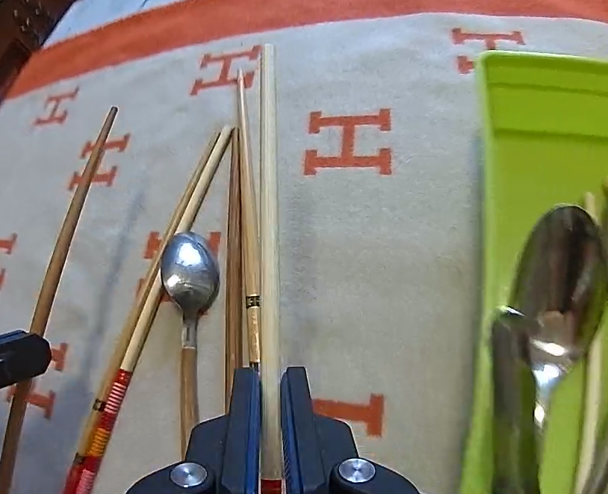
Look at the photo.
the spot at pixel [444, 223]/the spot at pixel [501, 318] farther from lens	the spot at pixel [444, 223]
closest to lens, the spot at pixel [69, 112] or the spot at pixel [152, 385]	the spot at pixel [152, 385]
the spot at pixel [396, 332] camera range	18.6 cm
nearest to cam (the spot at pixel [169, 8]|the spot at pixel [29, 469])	the spot at pixel [29, 469]
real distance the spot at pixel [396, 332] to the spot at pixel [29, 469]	21.1 cm
